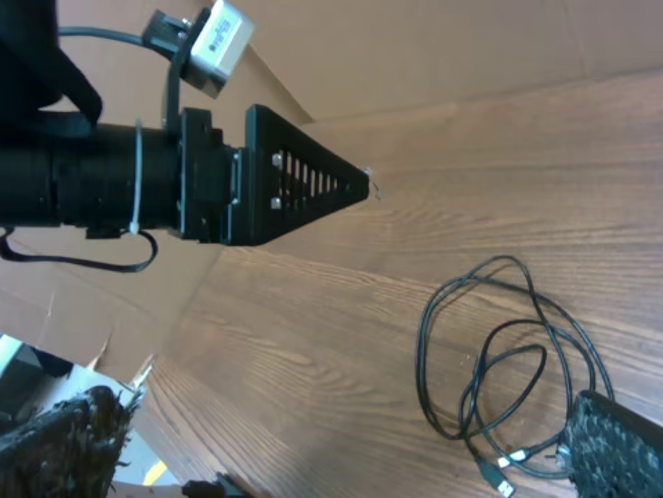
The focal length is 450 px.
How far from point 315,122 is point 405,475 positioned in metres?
0.88

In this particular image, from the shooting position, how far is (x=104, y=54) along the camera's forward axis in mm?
902

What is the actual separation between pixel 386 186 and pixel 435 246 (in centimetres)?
20.2

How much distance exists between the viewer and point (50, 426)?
0.07 meters

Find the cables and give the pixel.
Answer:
[424,352]

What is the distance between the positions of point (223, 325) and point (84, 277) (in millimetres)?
295

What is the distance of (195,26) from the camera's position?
243 millimetres

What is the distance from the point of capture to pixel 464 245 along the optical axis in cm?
63.2

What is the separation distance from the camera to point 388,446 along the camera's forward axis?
543 mm

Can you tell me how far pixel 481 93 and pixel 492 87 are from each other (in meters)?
0.03

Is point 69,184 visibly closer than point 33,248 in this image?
Yes

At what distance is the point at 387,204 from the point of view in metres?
0.79

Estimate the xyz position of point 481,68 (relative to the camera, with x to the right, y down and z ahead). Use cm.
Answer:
(25.2, -30.2, 73.6)

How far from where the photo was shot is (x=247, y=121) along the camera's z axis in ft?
0.71

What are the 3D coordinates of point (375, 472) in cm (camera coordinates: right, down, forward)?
(5.3, 26.8, 53.5)

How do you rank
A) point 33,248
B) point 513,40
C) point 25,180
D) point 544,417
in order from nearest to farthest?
1. point 25,180
2. point 544,417
3. point 513,40
4. point 33,248

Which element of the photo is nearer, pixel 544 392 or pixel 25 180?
pixel 25 180

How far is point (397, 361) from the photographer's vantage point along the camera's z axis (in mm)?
601
